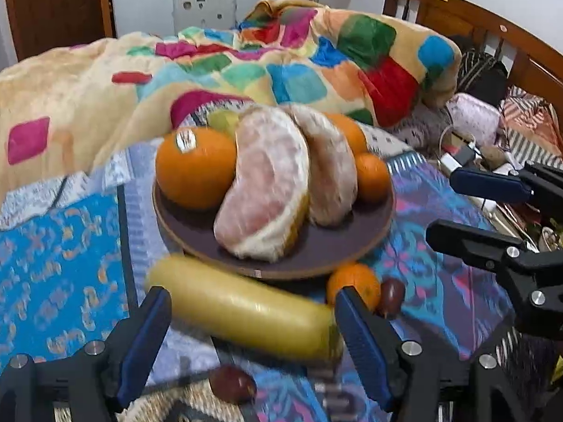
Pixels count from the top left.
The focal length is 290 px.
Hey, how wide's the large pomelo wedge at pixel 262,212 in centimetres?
Approx. 4.6 cm.

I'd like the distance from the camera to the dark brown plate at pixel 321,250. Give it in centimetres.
Approx. 18.5 cm.

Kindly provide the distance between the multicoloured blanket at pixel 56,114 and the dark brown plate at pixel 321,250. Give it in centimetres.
Approx. 47.4 cm.

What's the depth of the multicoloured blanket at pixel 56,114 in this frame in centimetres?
Approx. 38.0 cm.

